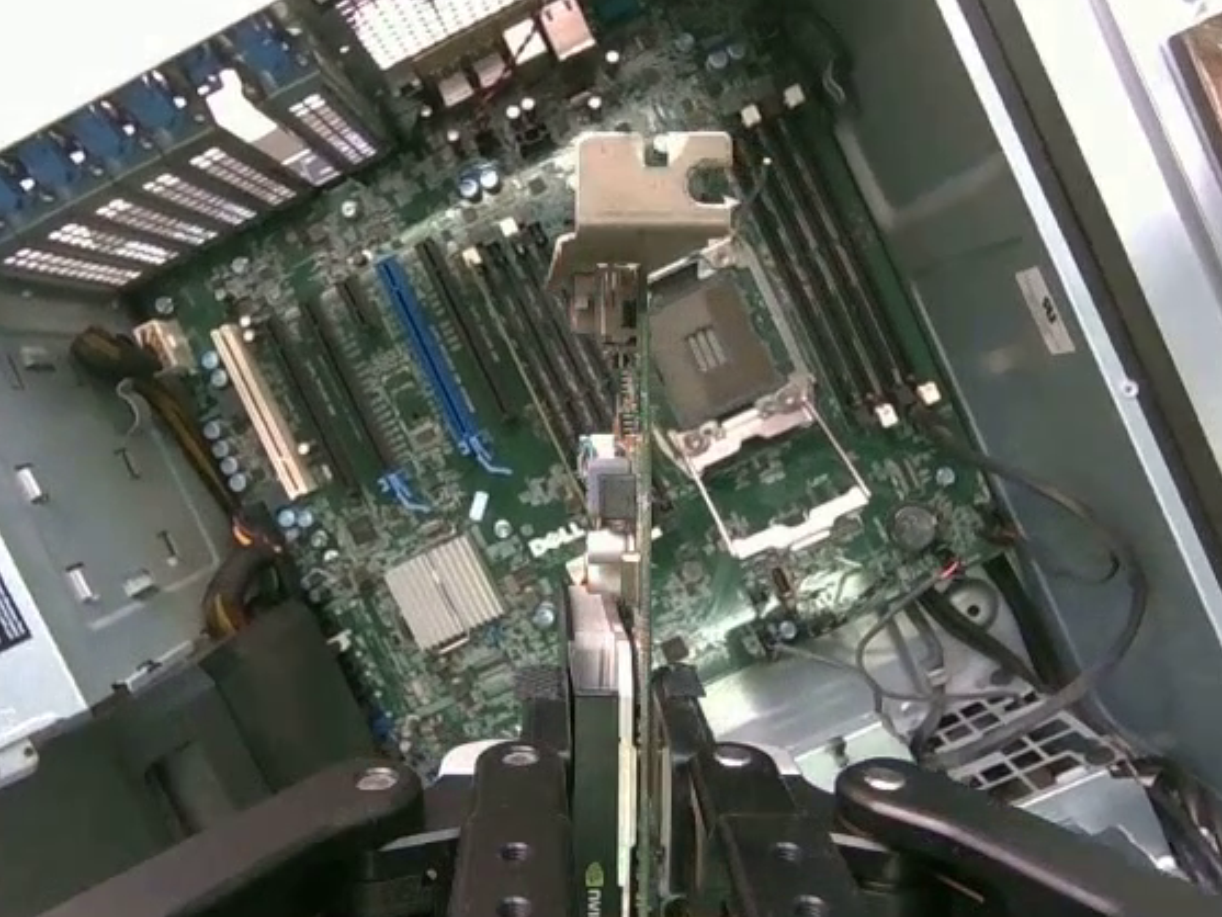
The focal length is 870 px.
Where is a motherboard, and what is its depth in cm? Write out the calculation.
Pixel: (398, 389)
Edge pixels: (270, 515), (877, 229)
Apparent span = √((877 − 270)² + (515 − 229)²) = 671 px
Actual span ≈ 30.9 cm
Depth = focal length × actual span / apparent span = 870 × 30.9 / 671 = 40.1 cm
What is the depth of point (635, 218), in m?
0.119
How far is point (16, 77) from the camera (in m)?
0.251
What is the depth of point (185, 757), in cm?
28.6
